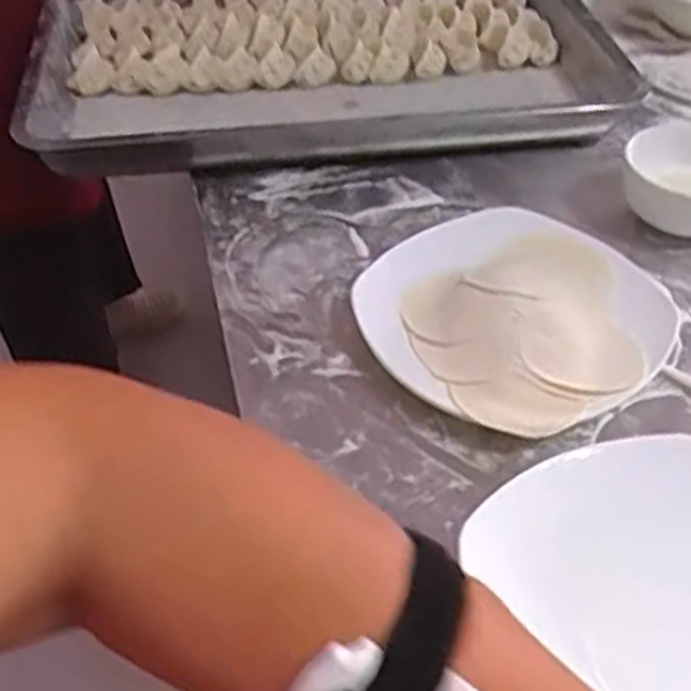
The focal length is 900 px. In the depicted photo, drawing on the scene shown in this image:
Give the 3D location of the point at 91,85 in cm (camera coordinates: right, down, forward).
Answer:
(-22.1, -22.7, 79.0)

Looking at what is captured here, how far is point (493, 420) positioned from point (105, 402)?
0.289 meters

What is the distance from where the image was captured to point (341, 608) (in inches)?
9.94

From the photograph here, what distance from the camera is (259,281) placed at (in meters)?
0.615

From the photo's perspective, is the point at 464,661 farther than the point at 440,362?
No

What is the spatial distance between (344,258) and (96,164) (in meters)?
0.201

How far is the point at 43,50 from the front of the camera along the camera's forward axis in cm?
75.5

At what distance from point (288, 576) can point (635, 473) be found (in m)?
0.269

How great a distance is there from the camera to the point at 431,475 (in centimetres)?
49.5

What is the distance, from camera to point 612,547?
0.444 m

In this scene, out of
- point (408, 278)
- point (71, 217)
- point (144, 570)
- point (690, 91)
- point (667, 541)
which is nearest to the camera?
point (144, 570)

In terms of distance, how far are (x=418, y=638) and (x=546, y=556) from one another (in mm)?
207

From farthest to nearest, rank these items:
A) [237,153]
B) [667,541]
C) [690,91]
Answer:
[690,91], [237,153], [667,541]

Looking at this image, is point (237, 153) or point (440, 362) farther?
point (237, 153)

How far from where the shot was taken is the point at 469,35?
861 mm

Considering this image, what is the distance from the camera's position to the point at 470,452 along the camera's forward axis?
0.503 m

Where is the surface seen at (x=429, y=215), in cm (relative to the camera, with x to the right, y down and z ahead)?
(6.3, -9.6, 66.9)

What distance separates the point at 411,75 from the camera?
2.714 feet

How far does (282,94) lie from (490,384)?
0.407 metres

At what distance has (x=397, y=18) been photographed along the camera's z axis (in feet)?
2.903

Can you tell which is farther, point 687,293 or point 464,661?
point 687,293

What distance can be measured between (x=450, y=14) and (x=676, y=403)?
0.536 metres

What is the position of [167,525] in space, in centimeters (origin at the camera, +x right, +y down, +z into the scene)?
(-4.9, 5.0, 25.0)
